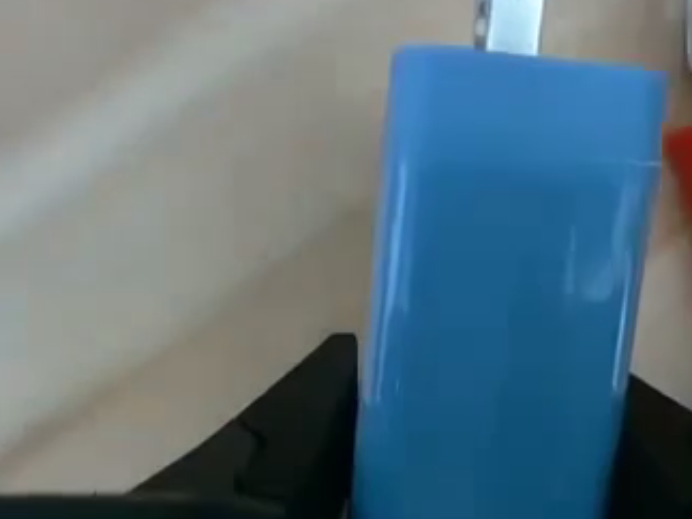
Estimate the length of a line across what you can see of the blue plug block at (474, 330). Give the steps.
Real size ≈ 2.6 cm
Edge pixels: (371, 319), (631, 347)
Size in pixels = √((631 - 371)² + (347 - 319)²) = 262 px
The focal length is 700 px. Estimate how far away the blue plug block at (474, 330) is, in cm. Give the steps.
Distance from the camera = focal length × real size / size in pixels = 700 × 2.6 / 262 = 6.9 cm
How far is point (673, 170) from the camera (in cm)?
15.2
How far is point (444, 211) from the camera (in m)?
0.068
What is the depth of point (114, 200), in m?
0.135
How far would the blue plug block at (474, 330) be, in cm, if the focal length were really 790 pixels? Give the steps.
Distance from the camera = focal length × real size / size in pixels = 790 × 2.6 / 262 = 7.8 cm
